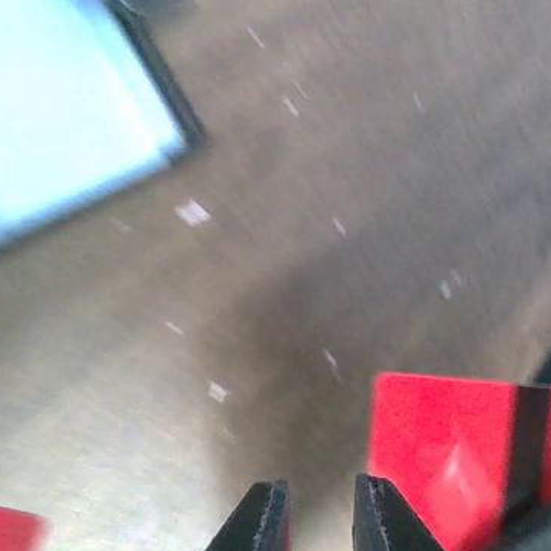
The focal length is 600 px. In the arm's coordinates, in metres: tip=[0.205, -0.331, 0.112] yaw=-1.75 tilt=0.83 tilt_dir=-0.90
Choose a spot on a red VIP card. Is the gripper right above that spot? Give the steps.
Red VIP card: pixel (468, 448)
Going straight down, the gripper lands at: (121, 456)
Error right in the image ≈ 0.069 m
Error up in the image ≈ 0.003 m
Image right, in the arm's axes = (cos(yaw), sin(yaw)) = (cos(-1.75), sin(-1.75)) = (-0.178, -0.984)
Image up, in the arm's axes = (-sin(yaw), cos(yaw)) = (0.984, -0.178)
Move = error right · image right + error up · image up = 0.069 · (-0.178, -0.984) + 0.003 · (0.984, -0.178) = (-0.009, -0.068) m
Goal = tip + move = (0.205, -0.331) + (-0.009, -0.068) = (0.196, -0.399) m
Length of the move = √((-0.009)² + (-0.068)²) = 0.069 m
Lined up (within 0.02 m)? 0.069 ≥ 0.02, so no
